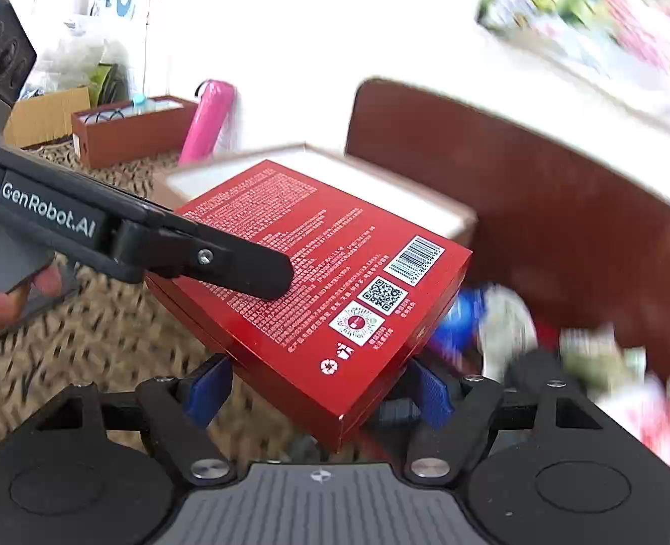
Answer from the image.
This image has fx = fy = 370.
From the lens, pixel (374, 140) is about 0.52m away.
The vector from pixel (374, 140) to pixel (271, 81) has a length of 0.26m.
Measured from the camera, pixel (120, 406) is 0.08m away.
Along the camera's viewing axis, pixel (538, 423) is 0.07m out.
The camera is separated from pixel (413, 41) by 0.43m.
